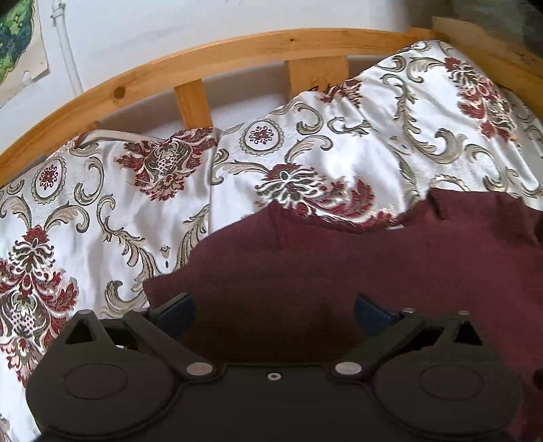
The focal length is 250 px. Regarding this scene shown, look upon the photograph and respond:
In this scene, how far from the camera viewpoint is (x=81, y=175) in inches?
10.86

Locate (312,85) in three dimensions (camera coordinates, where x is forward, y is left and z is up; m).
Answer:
(0.383, -0.066, 0.258)

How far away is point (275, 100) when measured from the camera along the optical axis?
0.403m

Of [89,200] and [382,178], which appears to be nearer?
[382,178]

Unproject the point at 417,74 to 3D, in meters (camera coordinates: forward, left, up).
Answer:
(0.290, -0.223, 0.249)

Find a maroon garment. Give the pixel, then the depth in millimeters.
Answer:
[356,268], 196 millimeters

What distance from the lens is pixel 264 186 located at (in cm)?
26.7

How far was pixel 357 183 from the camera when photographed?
247 mm

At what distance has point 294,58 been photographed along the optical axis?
0.340m

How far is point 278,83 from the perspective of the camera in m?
0.385

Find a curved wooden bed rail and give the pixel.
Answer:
[221, 54]

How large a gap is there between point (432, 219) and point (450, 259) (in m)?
0.051

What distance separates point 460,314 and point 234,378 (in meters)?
0.092

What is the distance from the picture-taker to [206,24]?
1.019ft

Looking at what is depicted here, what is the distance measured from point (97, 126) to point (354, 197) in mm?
399

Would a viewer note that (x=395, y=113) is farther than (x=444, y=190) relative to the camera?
Yes

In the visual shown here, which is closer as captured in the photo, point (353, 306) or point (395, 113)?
point (353, 306)

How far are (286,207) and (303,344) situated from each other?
12.7cm

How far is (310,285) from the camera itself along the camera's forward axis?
0.643ft
